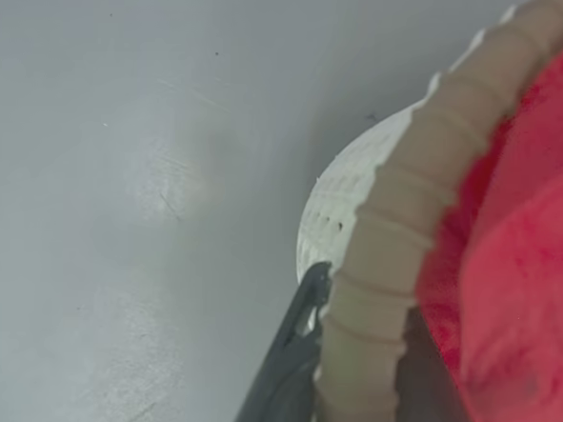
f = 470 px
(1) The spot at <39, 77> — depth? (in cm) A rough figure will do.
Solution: 23cm
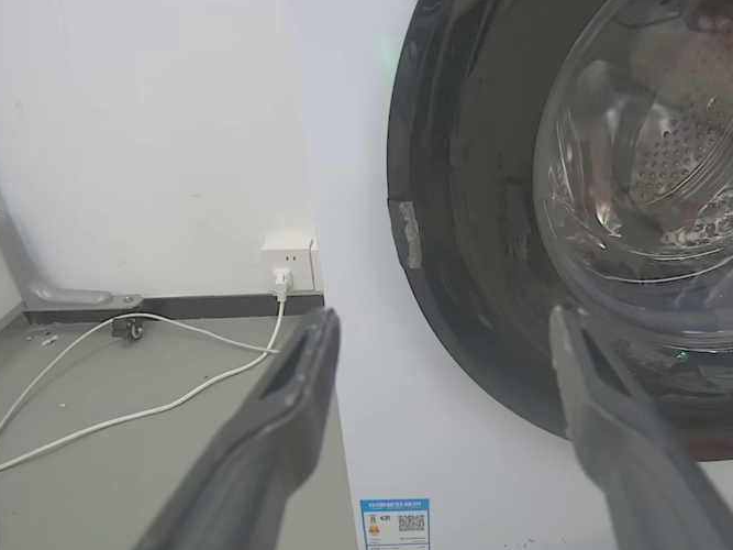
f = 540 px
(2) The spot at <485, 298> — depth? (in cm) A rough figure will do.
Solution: 39cm
